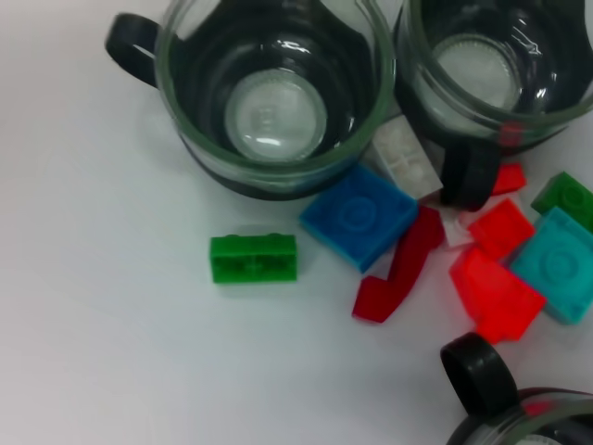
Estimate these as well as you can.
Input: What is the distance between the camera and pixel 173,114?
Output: It's roughly 0.176 meters from the lens.
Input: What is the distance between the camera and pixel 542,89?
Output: It's roughly 0.221 meters from the lens.
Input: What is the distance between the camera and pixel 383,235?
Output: It's roughly 0.206 meters from the lens.
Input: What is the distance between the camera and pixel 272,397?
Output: It's roughly 0.208 meters from the lens.
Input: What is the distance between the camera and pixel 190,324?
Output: It's roughly 0.212 meters from the lens.
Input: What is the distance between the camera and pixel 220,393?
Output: It's roughly 0.207 meters from the lens.
